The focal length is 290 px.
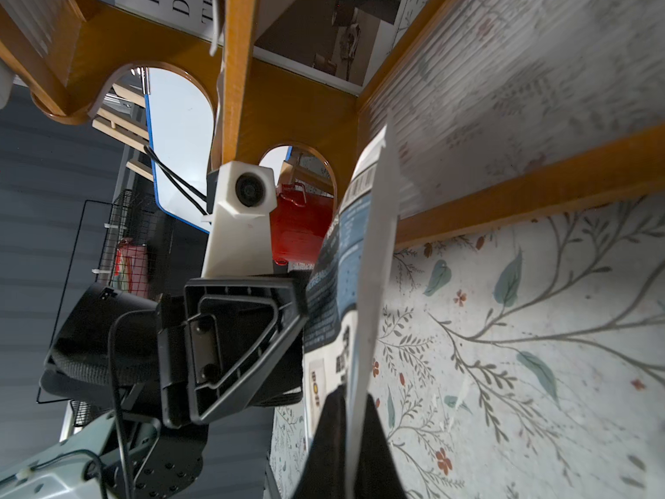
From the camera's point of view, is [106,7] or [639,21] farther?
[106,7]

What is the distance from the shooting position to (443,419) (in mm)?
194

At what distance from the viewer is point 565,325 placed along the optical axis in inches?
5.10

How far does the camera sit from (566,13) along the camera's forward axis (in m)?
0.141

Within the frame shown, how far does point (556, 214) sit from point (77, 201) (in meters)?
0.824

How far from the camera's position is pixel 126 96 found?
42.7cm

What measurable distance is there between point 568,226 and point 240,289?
0.537 feet

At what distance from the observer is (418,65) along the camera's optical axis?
26.9 cm

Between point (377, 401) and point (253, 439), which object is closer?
point (377, 401)

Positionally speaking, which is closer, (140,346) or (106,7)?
(140,346)

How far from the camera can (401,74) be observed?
0.298 metres

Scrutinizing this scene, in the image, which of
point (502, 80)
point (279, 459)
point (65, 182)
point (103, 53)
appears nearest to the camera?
point (502, 80)

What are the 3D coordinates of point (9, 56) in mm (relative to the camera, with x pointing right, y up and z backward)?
(-209, 117, -202)

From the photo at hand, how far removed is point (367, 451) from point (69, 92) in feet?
1.096

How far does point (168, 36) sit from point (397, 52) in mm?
225

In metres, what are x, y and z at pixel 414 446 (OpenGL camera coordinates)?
(0.063, -0.138, -0.219)

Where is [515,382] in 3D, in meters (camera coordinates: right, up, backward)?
(0.098, -0.066, -0.149)

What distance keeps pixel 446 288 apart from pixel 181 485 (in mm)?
241

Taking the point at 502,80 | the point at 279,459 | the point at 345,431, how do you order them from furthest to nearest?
the point at 279,459 → the point at 502,80 → the point at 345,431

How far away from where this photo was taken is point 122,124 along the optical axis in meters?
0.463

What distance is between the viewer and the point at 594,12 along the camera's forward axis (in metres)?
0.129

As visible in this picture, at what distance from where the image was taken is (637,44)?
0.113 m

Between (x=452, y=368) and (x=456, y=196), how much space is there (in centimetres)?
11.1
